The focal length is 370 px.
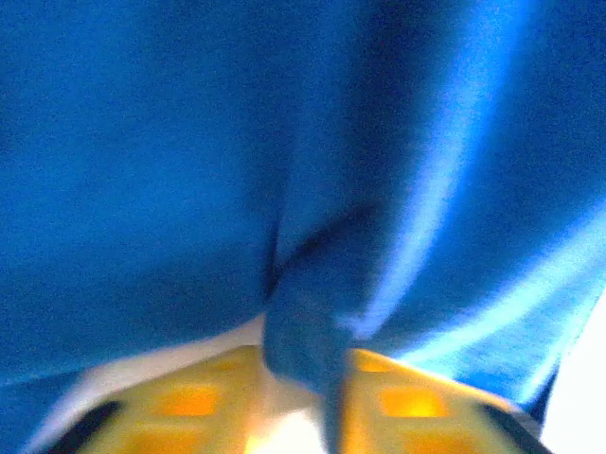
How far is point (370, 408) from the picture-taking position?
0.07m

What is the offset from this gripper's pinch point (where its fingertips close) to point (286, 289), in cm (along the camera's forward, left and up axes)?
(0.6, 0.4, 1.8)

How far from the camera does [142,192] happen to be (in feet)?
0.29

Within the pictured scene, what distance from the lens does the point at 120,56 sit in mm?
77

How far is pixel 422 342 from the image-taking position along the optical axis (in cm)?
11.1

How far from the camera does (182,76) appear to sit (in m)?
0.08

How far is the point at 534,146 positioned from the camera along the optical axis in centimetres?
10.0

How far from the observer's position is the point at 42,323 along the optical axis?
3.45 inches

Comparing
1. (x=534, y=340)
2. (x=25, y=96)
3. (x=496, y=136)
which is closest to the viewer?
(x=25, y=96)

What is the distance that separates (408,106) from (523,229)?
5.4 centimetres

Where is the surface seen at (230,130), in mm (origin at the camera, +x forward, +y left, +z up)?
(87, 15, 23)

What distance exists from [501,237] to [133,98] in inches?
4.09

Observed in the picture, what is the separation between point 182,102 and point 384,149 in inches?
1.90

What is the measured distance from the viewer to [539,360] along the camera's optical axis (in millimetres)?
126

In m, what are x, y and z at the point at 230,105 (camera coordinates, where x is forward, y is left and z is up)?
(0.085, 0.015, 0.028)

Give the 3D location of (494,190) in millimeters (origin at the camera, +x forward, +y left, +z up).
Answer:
(104, -56, 11)

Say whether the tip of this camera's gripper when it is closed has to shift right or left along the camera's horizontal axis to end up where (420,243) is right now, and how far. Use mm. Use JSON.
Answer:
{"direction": "right", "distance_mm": 33}

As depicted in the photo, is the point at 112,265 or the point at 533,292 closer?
the point at 112,265

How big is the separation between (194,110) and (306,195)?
1.29 inches

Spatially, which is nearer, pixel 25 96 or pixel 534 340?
pixel 25 96

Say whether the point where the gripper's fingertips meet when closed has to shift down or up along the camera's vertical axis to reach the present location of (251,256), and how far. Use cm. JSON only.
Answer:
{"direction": "up", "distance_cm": 2.7}

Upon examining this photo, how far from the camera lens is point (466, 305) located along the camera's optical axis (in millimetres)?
111

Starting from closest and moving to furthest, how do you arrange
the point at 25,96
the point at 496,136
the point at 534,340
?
1. the point at 25,96
2. the point at 496,136
3. the point at 534,340

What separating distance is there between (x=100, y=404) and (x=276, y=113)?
0.07 meters

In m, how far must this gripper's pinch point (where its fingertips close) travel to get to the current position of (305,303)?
0.02

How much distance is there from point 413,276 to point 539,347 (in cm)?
6.0

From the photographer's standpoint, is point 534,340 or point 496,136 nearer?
point 496,136
